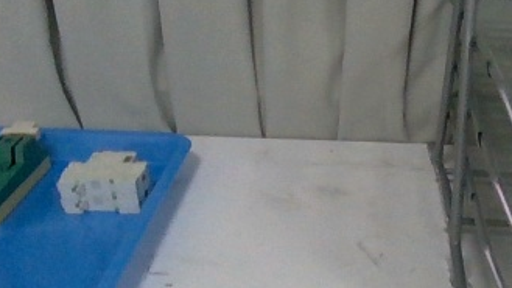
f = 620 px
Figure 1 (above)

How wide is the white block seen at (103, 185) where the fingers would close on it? 0.087 meters
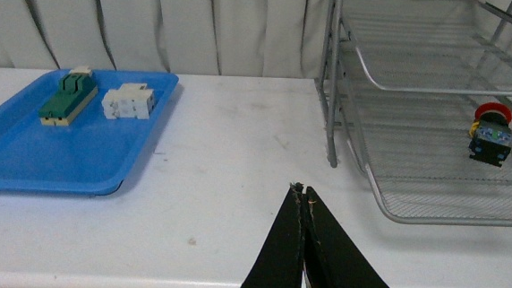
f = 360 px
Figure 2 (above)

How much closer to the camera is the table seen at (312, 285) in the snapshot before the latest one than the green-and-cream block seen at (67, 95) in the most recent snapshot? 0.104 meters
